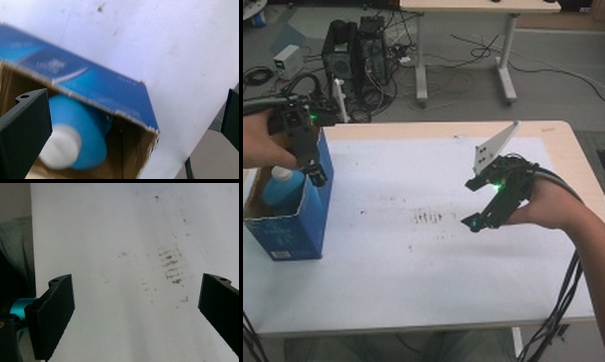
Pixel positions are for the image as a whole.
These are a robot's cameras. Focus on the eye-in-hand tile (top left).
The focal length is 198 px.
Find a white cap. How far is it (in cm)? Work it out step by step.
Pixel: (61, 147)
Endpoints: (52, 168), (72, 127)
Span in pixels = sqrt((72 - 52)^2 + (168 - 127)^2) = 46 px
Physical span ≈ 4.1 cm
Distance from the camera = focal length * physical span / span in pixels = 198 * 4.1 / 46 = 17.6 cm
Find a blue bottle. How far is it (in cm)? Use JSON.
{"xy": [81, 128], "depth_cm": 17.9}
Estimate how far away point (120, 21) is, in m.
0.309
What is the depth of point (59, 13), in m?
0.307
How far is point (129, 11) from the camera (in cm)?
30.4
